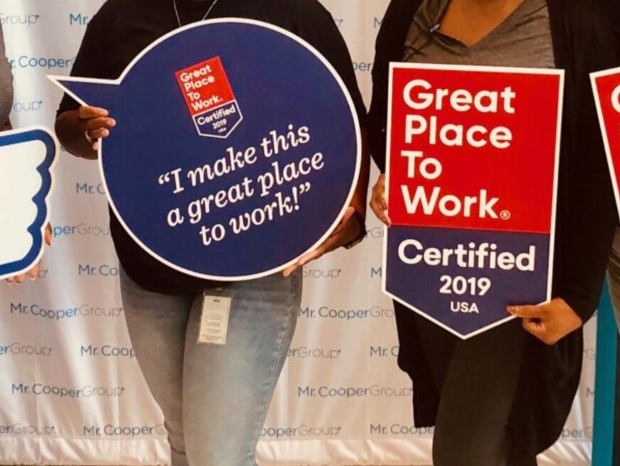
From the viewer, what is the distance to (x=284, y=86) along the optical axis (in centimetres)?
186

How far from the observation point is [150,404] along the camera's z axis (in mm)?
2972

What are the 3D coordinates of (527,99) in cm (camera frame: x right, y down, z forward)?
(35, -22, 175)

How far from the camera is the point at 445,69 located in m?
1.75

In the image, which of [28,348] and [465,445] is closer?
[465,445]

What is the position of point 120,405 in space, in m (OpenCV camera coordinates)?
(-0.52, 0.47, 2.97)

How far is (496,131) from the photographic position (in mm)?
1784

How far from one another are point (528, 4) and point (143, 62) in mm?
655

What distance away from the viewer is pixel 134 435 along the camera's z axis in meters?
2.99

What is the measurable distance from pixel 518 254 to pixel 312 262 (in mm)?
1046

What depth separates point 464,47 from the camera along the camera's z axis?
1790 mm

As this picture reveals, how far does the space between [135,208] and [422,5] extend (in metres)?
0.62

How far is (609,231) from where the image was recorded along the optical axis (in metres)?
1.85

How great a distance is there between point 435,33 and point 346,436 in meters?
1.49

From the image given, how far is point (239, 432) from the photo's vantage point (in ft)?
6.49

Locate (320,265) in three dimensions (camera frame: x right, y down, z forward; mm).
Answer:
(29, 84, 2821)

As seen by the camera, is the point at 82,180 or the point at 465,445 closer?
the point at 465,445

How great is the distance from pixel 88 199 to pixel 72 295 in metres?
0.27

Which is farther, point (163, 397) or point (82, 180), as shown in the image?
point (82, 180)

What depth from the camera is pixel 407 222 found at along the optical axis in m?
1.87

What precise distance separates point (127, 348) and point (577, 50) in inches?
63.0
